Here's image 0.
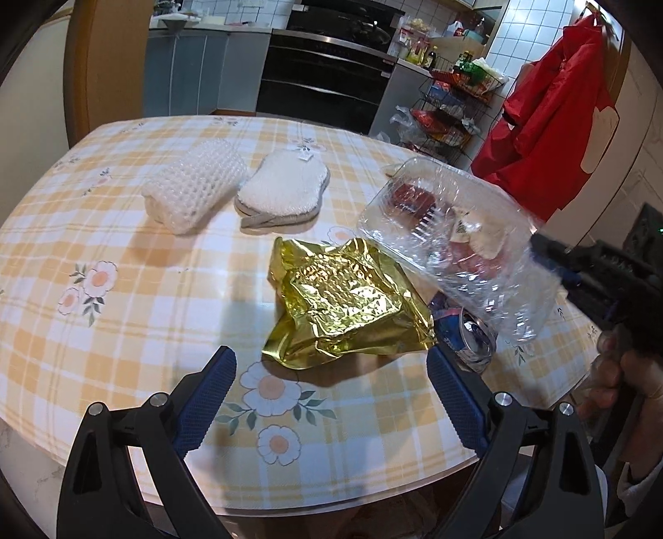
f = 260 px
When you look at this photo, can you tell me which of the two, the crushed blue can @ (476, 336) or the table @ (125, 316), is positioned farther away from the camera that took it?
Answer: The crushed blue can
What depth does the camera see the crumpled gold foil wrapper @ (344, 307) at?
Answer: Around 7.1 inches
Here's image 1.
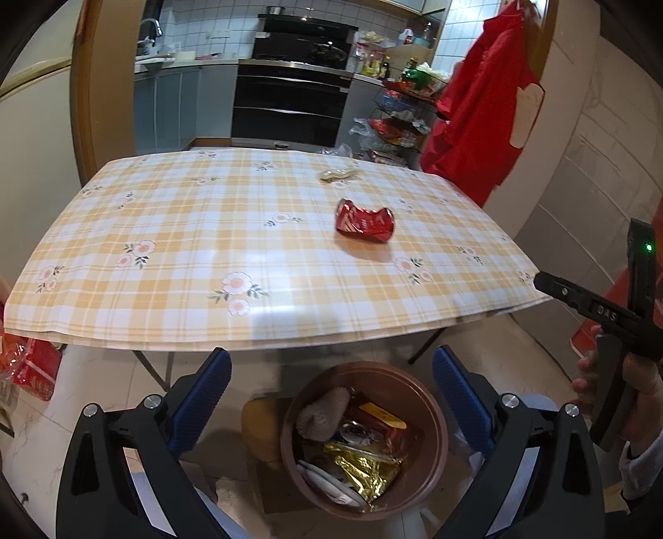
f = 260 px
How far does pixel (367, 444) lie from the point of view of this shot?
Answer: Around 13.3 inches
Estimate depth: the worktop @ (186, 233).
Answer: Around 14.0 inches
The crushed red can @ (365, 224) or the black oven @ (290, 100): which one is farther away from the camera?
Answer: The black oven
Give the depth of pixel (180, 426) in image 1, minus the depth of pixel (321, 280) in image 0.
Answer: -5.1 inches
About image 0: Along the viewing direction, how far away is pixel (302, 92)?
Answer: Around 60.2 inches
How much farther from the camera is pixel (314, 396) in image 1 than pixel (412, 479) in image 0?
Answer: 9.2 inches
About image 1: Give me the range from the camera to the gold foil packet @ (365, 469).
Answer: Around 12.9 inches
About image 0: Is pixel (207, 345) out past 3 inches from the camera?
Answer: Yep
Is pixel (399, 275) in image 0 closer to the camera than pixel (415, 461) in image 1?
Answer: Yep
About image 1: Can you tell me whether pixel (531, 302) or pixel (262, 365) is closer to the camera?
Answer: Pixel (531, 302)
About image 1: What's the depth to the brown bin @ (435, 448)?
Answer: Around 12.5 inches
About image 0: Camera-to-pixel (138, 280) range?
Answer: Around 6.4 inches
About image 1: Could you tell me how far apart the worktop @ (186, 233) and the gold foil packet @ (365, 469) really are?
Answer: Around 18.9 inches
